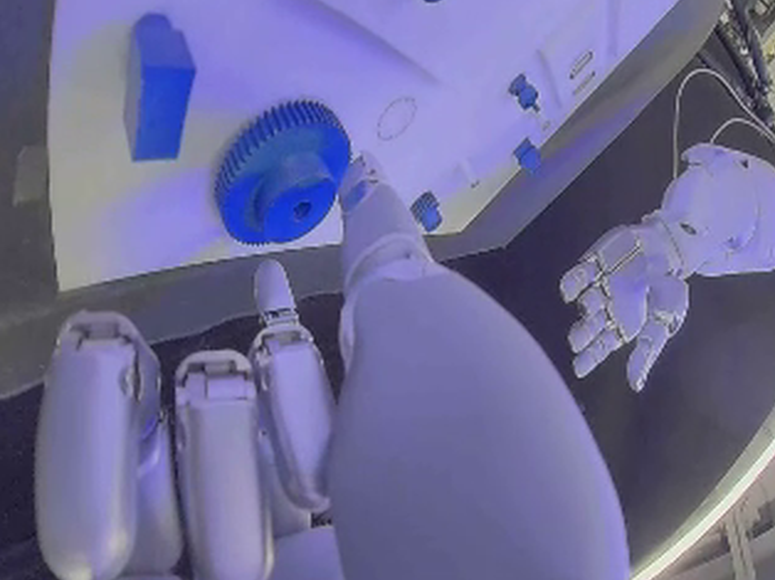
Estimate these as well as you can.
Input: Range to the blue gear at <280, 176>, in meters?
Output: Maybe 0.119 m.
Input: Measured side to side, is the blue gear at <280, 176> larger than 0.03 m?
Output: yes
